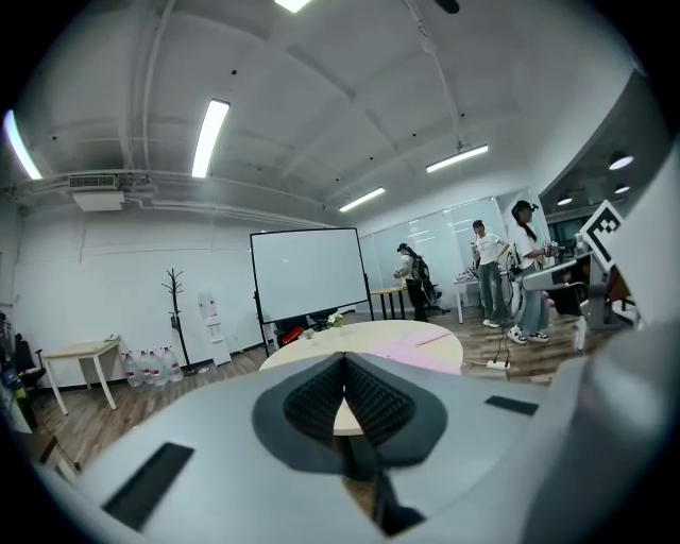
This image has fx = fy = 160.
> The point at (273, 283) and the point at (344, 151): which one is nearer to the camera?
the point at (273, 283)
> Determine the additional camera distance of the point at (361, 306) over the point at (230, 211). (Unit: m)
2.59 meters
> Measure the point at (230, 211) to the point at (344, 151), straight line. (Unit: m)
2.64 meters
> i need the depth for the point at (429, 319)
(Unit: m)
3.04 meters
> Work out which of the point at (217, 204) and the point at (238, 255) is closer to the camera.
the point at (217, 204)
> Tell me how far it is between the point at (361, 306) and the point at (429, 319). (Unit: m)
2.44 meters
